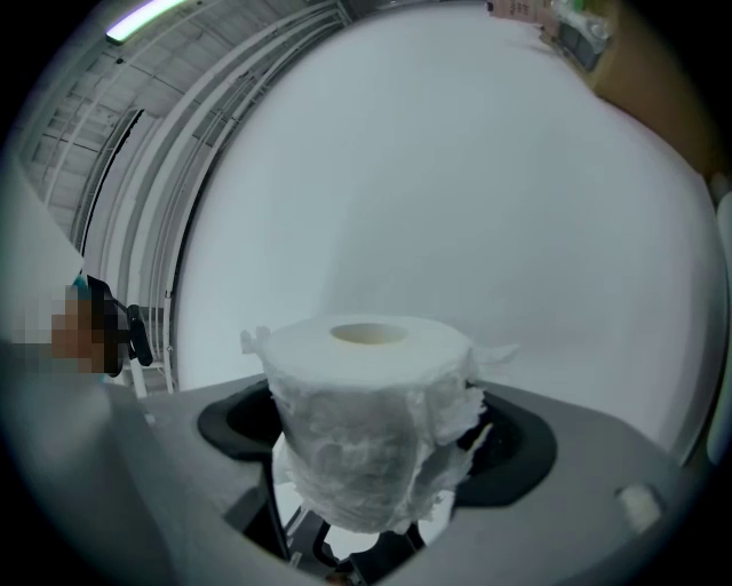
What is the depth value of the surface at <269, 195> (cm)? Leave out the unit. 44.5
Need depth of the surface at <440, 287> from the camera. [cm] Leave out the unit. 23.0
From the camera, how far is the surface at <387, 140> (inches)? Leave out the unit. 11.5
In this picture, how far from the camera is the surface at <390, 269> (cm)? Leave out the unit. 26.2
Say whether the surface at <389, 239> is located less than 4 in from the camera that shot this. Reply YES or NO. NO
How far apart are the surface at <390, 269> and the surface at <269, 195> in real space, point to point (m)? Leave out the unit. 0.461
